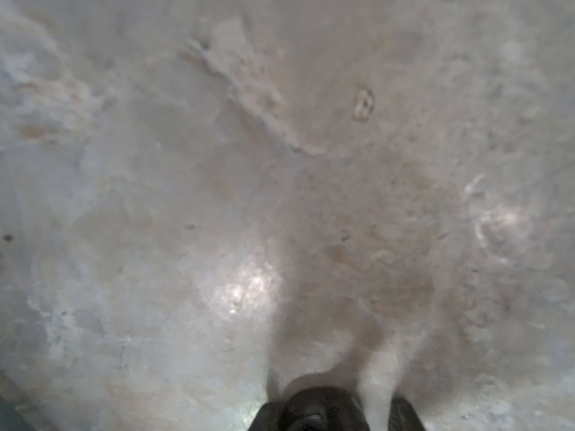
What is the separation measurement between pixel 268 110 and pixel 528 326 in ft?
0.233

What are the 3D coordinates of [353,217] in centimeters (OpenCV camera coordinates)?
(1.4, 0.0, 7.3)

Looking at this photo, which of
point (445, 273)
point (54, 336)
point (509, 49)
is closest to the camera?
point (509, 49)

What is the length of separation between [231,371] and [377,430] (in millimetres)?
43

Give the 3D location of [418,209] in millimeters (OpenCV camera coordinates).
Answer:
(26, -1, 69)

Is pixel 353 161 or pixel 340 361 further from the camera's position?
pixel 340 361

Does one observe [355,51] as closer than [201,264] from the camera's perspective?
Yes

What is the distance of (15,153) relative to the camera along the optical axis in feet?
0.271

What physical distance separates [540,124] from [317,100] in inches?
1.54

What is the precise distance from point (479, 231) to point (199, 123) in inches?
2.28

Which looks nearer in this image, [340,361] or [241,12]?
[241,12]

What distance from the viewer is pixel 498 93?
57 mm

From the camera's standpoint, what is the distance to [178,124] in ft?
0.237

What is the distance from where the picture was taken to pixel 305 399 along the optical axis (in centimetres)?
9.4

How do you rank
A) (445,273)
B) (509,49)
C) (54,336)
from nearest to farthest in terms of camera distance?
(509,49) < (445,273) < (54,336)

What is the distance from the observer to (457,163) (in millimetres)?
64

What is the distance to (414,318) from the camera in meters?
0.081

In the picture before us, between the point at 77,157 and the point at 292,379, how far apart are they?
0.069 metres

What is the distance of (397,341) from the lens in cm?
8.5

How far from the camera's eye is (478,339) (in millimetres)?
80

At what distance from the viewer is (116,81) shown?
71 millimetres

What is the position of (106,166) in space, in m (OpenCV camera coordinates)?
(-0.036, -0.009, 0.080)

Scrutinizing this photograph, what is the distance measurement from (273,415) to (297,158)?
58mm
